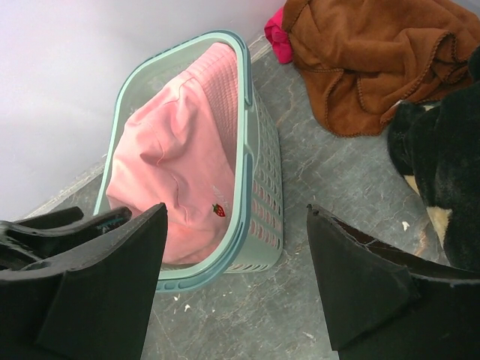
If the brown cloth seen at (367, 55) were knocked straight sideways toward the farther of the photo's left and right edges, which edge would it head for, right or left?
Answer:
Left.
Within the frame, could more equal-width items be lined up side by side to the left of the brown cloth seen at (367, 55) than to its right?
Answer:
Yes.
